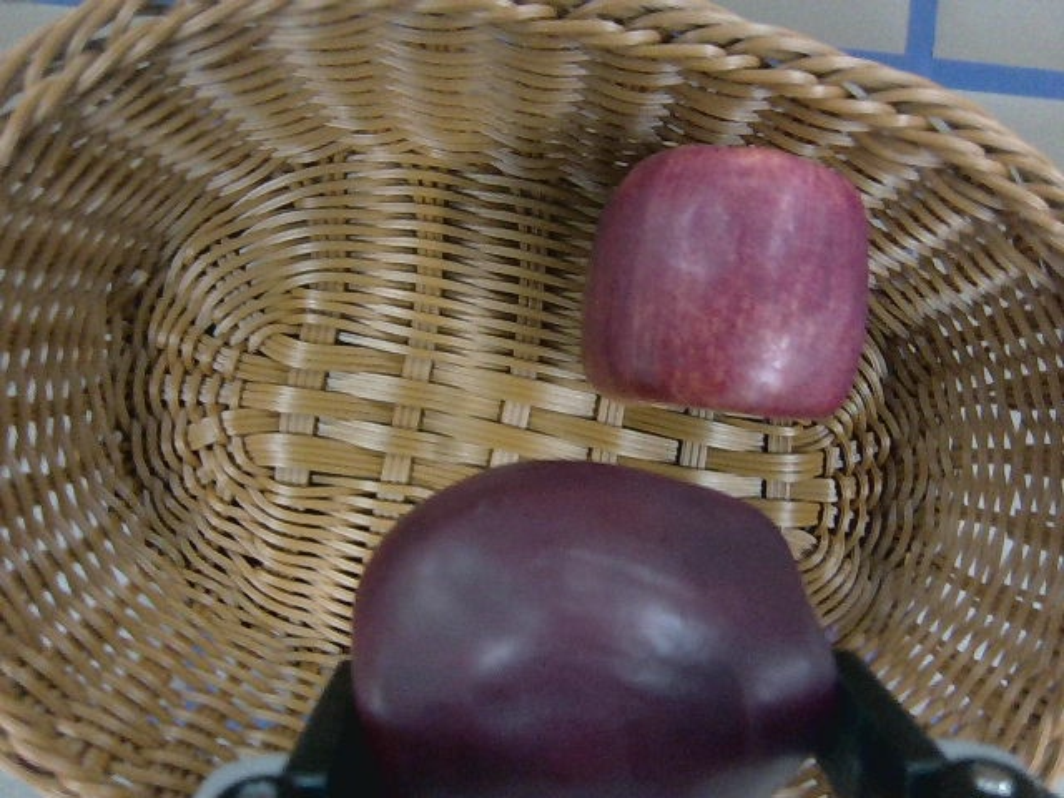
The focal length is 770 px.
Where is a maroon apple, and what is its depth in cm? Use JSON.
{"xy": [725, 300], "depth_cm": 18.2}
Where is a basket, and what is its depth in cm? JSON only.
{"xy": [296, 225], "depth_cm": 24.0}
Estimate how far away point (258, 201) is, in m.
0.236
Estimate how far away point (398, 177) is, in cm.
23.8
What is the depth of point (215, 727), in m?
0.222
